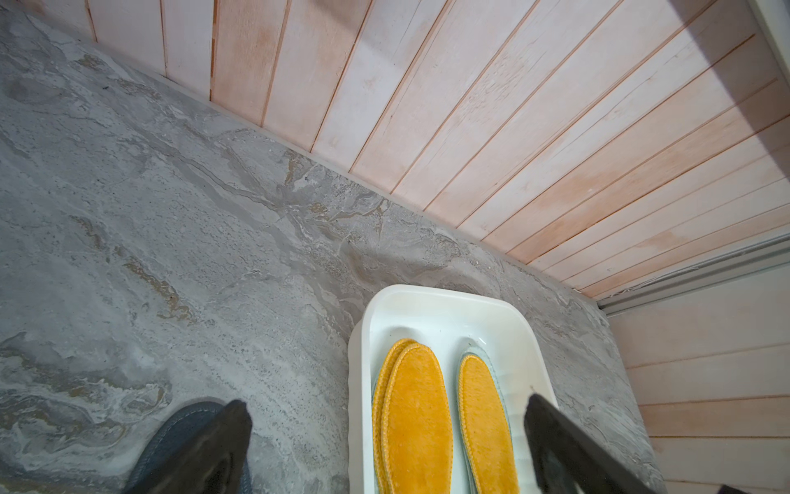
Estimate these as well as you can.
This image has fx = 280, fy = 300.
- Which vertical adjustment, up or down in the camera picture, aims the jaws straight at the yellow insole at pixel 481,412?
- down
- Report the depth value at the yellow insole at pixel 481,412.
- 31.3 cm
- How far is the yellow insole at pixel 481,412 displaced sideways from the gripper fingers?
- right: 10.6 cm
